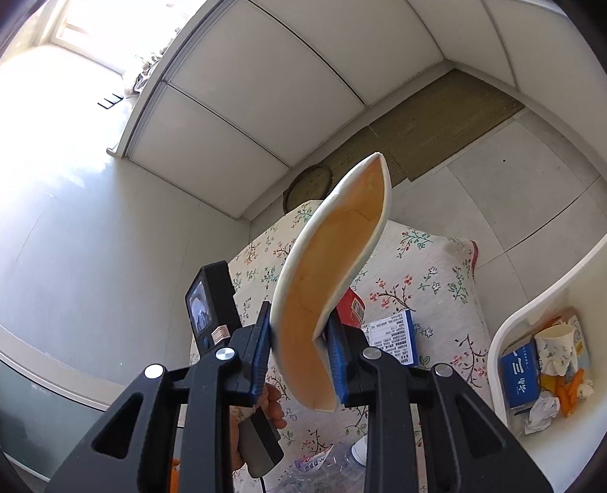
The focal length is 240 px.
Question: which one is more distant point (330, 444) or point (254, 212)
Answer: Point (254, 212).

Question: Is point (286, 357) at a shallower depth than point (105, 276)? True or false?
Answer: True.

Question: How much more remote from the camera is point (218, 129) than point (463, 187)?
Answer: 11.5 inches.

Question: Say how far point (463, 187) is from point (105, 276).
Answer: 40.7 inches.

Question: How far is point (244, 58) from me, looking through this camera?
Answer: 22.5 inches.

